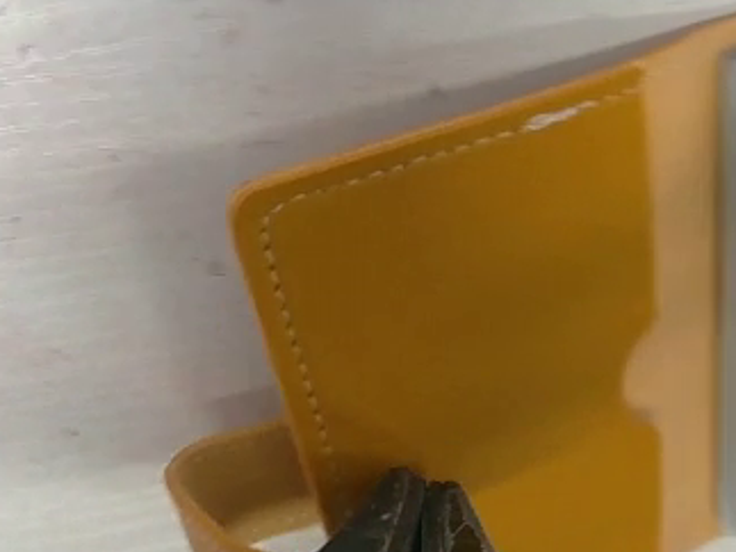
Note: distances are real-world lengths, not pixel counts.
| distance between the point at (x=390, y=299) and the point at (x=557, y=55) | 4 cm. |
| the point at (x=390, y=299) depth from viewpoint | 13 cm. |
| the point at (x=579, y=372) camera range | 15 cm. |
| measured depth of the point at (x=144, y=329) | 15 cm. |
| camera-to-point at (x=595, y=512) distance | 17 cm. |
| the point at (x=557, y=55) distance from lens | 14 cm. |
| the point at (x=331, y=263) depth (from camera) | 13 cm. |
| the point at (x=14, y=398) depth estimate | 15 cm. |
